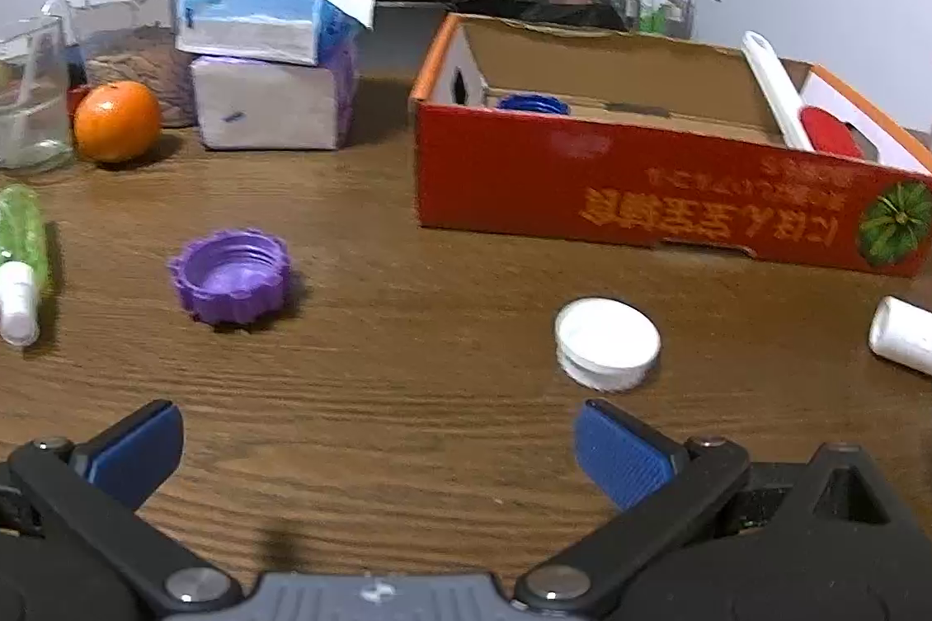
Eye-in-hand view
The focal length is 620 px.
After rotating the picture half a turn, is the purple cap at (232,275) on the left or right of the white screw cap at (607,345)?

Right.

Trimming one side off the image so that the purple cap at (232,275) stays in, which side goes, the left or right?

Right.

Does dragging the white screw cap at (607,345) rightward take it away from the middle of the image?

Yes.

